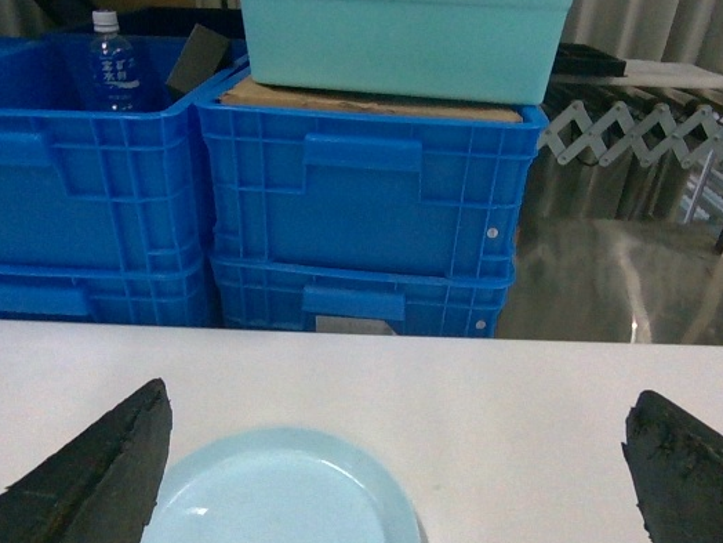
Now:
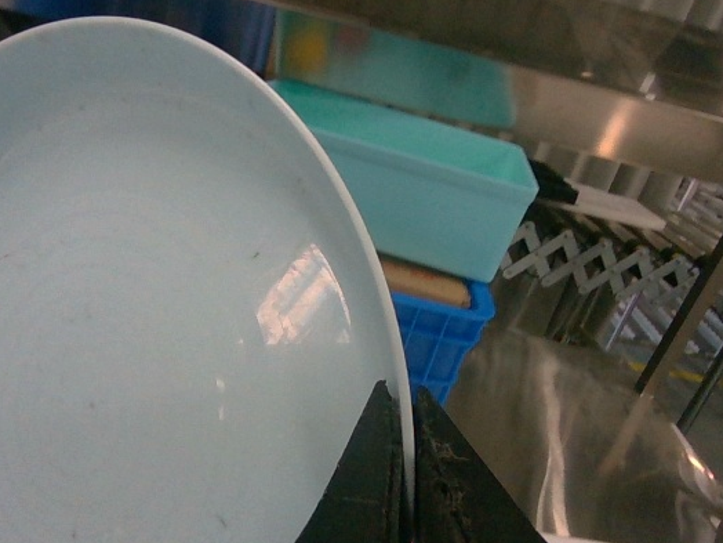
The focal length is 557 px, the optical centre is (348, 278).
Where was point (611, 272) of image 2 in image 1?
[673, 138]
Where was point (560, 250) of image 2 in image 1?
[615, 125]
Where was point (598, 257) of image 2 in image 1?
[656, 125]
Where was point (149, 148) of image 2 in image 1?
out of view
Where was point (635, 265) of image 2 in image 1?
[698, 126]
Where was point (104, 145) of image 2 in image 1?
out of view
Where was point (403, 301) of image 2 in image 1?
[456, 124]
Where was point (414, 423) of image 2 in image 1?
on the gripper
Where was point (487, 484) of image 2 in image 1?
on the gripper
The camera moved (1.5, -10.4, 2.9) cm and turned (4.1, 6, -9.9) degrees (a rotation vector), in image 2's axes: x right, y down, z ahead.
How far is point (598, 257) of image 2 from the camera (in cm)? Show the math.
Match in image 1: (656, 125)
Lens distortion: small
Corrected for the turn = (656, 125) rotated by (-4.1, -6, 9.9) degrees = (597, 220)
Disparity in y = 220 − 257 = -37 px
Pixels from centre = 220 − 278 = -58 px
Depth = (focal length × move down − pixels from centre × move ahead) ÷ disparity = (557 × (-10.4) − (-58) × 2.9) ÷ (-37) = (-5792.8 − (-168.2)) ÷ (-37) = -5624.6 ÷ (-37) = 152.0 cm
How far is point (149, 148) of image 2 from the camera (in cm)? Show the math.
Match in image 1: out of view, so can't triangulate
Estimated depth ≈ 13.3 cm
